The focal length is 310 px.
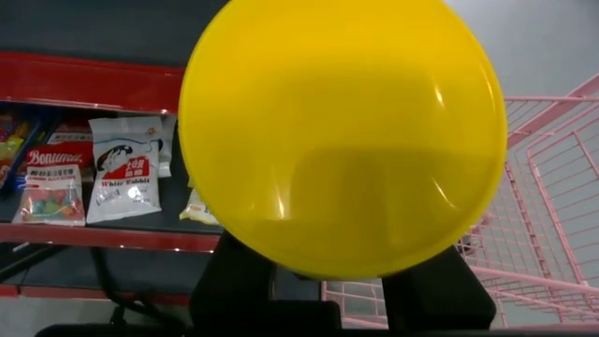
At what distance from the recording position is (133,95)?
0.247 metres

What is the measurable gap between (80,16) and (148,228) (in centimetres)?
43.3

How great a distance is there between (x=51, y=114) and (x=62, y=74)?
593 millimetres

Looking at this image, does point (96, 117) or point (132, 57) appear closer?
point (132, 57)

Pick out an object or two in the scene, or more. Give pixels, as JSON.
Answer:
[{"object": "yellow-lidded chip can", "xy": [342, 131]}]

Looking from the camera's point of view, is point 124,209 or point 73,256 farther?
point 73,256

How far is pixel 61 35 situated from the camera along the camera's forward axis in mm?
248

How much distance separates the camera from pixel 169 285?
940 millimetres

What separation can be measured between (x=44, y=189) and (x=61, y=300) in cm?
54.4

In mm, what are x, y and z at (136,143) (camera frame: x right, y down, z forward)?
(-341, -54, 637)

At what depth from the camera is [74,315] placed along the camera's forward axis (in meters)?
0.933

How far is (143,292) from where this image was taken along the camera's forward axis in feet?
3.023

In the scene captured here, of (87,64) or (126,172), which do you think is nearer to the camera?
(87,64)

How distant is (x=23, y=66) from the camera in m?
0.236

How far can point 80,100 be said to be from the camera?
24.8 cm

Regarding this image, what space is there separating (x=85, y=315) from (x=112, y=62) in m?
1.015

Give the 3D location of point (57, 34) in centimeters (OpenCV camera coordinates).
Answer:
(-19.8, -11.1, 24.8)

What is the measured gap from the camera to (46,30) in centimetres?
25.1
